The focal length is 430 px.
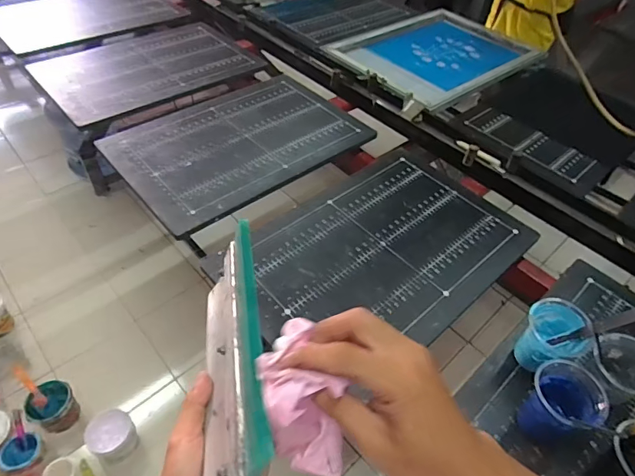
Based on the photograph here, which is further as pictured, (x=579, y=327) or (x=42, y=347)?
(x=42, y=347)

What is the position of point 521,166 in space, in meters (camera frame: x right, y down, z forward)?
(0.475, -0.165, 0.997)

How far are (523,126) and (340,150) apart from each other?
54.5cm

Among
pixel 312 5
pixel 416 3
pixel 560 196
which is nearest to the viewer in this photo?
pixel 560 196

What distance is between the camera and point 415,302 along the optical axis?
776 millimetres

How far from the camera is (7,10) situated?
1.386 metres

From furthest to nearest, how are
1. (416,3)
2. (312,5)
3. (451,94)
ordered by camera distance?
(416,3), (312,5), (451,94)

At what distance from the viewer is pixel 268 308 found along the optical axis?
29.62 inches

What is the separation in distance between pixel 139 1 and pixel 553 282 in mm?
1671

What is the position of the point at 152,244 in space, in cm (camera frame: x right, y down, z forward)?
(-65.8, 2.5, 173.9)

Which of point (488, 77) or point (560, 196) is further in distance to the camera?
point (488, 77)

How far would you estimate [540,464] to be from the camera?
1.984 feet

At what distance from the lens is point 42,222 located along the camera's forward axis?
5.955 ft

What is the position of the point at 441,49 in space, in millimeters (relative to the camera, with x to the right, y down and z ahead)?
(429, -653, 1478)

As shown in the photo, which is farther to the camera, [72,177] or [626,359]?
[72,177]

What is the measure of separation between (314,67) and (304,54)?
2.71 inches

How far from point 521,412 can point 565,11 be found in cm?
147.5

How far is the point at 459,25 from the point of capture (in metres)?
1.571

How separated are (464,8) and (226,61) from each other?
1.597m

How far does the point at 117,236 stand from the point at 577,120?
1.650 m

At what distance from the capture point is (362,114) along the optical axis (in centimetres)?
121.4

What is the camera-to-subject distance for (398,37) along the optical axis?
151.1cm

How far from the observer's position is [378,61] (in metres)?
1.419
